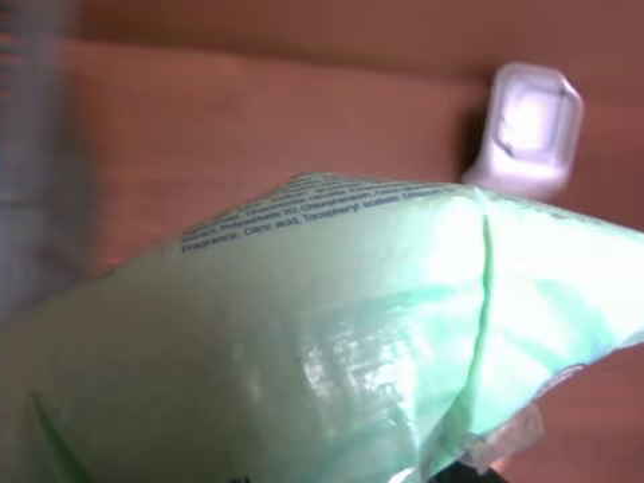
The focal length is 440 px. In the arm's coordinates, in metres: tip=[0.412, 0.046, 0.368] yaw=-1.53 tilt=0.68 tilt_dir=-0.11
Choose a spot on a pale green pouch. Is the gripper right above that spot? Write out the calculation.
Pale green pouch: pixel (349, 334)
Where the gripper would land: (266, 397)
Offset right in the image ~ 0.013 m
Offset up in the image ~ 0.012 m
Image right, in the arm's axes = (cos(yaw), sin(yaw)) = (cos(-1.53), sin(-1.53)) = (0.041, -0.999)
Image up, in the arm's axes = (-sin(yaw), cos(yaw)) = (0.999, 0.041)
Move = offset right * image right + offset up * image up = 0.013 * (0.041, -0.999) + 0.012 * (0.999, 0.041) = (0.013, -0.012) m
New position = tip + move = (0.412, 0.046) + (0.013, -0.012) = (0.425, 0.034) m
Length of the move = sqrt(0.013**2 + (-0.012)**2) = 0.018 m
Lined up (within 0.02 m)? 0.018 < 0.02, so yes
